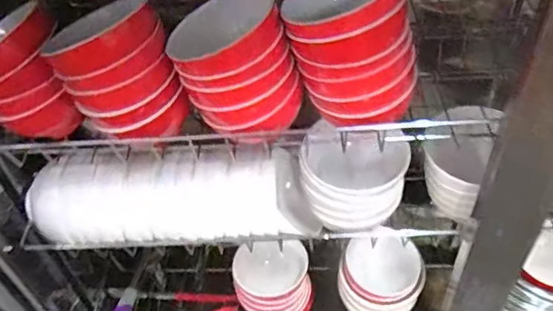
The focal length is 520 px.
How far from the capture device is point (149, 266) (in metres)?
0.860

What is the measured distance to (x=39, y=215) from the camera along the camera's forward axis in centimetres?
63.3

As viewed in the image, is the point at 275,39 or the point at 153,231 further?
the point at 153,231

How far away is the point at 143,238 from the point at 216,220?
0.090m

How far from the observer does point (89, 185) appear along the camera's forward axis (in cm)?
59.9

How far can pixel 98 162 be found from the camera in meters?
0.594

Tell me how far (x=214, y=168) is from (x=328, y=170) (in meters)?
0.139

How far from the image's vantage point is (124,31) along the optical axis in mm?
466

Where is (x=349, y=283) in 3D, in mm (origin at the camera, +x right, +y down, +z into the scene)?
(110, 191, 781)

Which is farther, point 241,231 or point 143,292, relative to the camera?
point 143,292

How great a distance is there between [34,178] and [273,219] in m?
0.292

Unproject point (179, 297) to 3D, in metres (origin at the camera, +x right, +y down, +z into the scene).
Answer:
(-0.162, 0.237, 0.873)

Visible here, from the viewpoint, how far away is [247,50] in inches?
18.18

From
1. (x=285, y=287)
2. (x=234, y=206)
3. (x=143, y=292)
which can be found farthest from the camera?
(x=143, y=292)

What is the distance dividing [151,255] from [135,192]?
293 millimetres

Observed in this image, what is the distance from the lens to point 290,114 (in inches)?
20.68

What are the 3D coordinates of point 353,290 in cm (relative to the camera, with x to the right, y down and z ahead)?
(11.6, 20.3, 78.4)

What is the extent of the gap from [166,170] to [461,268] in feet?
1.197

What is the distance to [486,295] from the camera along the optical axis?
63.9 cm

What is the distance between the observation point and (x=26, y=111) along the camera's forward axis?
515mm

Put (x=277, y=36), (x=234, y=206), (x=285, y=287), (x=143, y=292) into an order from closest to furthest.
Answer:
(x=277, y=36)
(x=234, y=206)
(x=285, y=287)
(x=143, y=292)

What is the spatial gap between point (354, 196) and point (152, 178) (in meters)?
0.236
